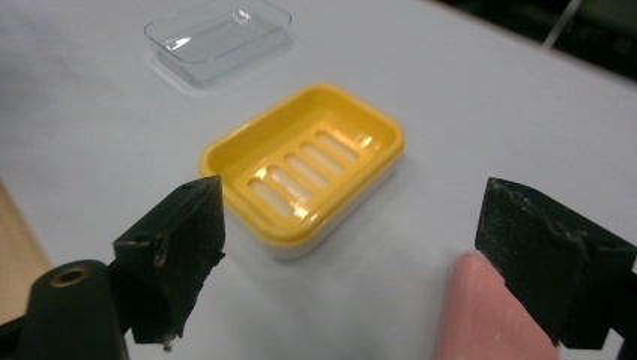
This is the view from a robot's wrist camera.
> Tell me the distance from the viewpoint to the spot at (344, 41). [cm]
Around 36.9 cm.
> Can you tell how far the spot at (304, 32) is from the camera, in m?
0.377 m, roughly.
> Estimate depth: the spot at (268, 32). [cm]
The spot at (268, 32) sits about 36.0 cm away.
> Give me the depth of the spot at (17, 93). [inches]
Depth: 11.3 in.
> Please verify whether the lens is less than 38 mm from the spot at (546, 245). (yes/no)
no
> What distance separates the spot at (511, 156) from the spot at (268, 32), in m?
~0.276 m
